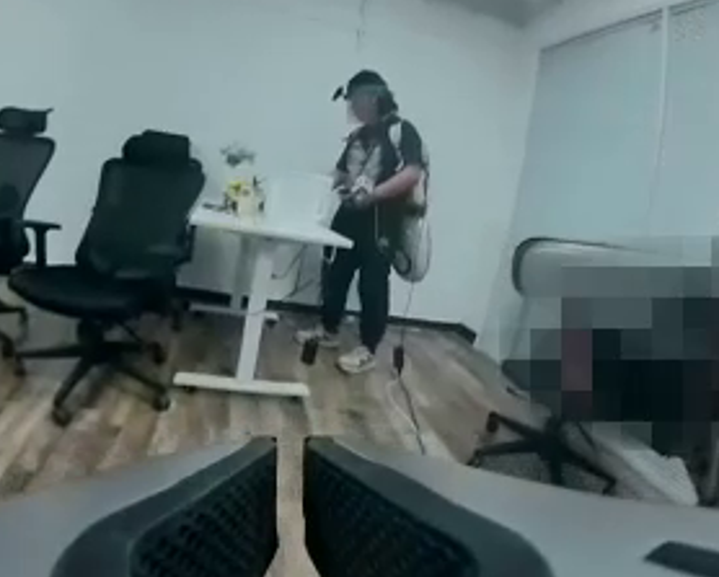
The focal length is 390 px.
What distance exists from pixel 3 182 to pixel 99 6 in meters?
1.50

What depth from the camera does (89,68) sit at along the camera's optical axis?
194.8 cm

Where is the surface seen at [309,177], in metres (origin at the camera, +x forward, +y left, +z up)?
(1.449, 0.188, 0.428)

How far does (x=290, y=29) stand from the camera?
2.31m

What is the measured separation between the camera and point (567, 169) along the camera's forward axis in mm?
2409

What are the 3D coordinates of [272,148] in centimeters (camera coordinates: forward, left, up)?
(249.2, 57.5, 95.1)

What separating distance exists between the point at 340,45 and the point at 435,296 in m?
2.04

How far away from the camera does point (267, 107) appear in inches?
94.59

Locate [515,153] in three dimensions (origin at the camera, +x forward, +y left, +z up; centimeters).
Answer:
(303.8, -130.2, 107.2)

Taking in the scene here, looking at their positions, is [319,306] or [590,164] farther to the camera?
[319,306]

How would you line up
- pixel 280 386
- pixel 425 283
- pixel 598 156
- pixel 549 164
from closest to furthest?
pixel 280 386 < pixel 598 156 < pixel 549 164 < pixel 425 283

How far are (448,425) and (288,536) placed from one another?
104.3 cm

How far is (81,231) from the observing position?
2.23m

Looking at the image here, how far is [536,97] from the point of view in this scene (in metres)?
2.69

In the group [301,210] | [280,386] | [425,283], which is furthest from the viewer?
[425,283]

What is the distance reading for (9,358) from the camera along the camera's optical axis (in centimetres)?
126.6

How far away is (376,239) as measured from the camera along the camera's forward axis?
213.7 cm

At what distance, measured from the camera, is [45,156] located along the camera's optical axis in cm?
140.0

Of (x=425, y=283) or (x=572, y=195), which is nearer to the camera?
(x=572, y=195)

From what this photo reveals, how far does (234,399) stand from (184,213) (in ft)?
2.84

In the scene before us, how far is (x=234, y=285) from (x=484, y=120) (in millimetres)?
2316

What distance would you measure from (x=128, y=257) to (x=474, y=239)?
254.0cm

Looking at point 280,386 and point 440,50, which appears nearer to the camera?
point 280,386
